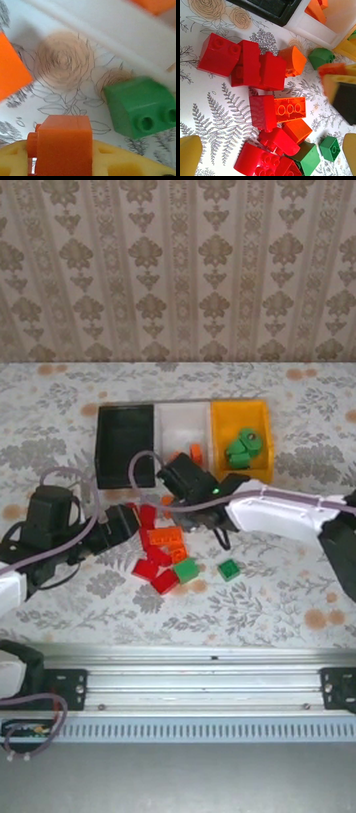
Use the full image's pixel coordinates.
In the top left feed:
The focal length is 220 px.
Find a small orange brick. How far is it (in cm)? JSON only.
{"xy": [64, 138], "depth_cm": 7.2}
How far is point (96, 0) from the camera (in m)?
0.112
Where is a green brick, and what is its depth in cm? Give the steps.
Location: (143, 106)
Opposite edges: (111, 116), (174, 96)
Size in the image = √((174 − 111)² + (116 − 96)²) = 66 px
Actual size ≈ 3.9 cm
Depth = focal length × actual size / size in the image = 220 × 3.9 / 66 = 13.0 cm
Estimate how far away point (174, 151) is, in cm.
15.0
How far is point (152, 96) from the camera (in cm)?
12.7
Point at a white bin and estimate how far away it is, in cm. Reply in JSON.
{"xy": [110, 7], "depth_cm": 11.2}
